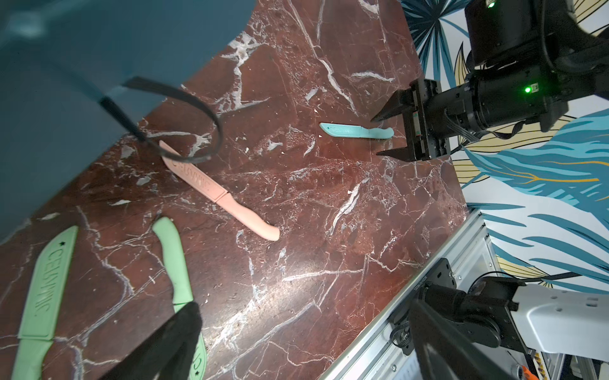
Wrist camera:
How much does the wrist need to advance for the fingertips to be even with the pink knife near x=224, y=197 (cm)?
About 16.3cm
What lateral correction lines the TCP up with the pink knife near x=224, y=197 (cm)?
Left by 9.5cm
